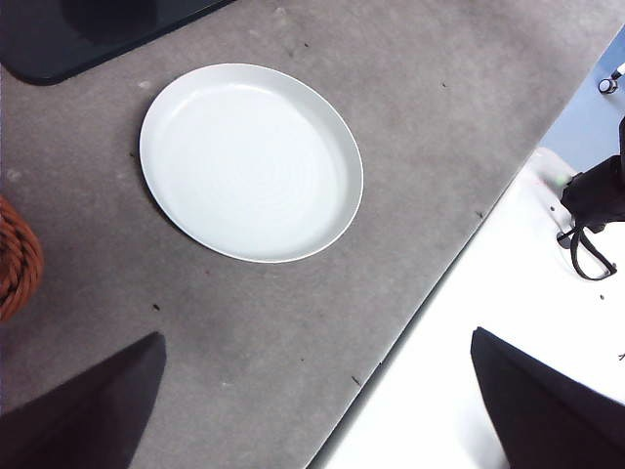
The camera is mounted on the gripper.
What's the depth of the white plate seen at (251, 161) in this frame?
It's roughly 15 inches from the lens.

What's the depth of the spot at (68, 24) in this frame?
It's roughly 14 inches from the lens.

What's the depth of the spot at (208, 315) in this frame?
It's roughly 13 inches from the lens.

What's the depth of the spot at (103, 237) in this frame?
It's roughly 13 inches from the lens.

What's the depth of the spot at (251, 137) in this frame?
It's roughly 15 inches from the lens.

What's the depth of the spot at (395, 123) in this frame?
It's roughly 18 inches from the lens.

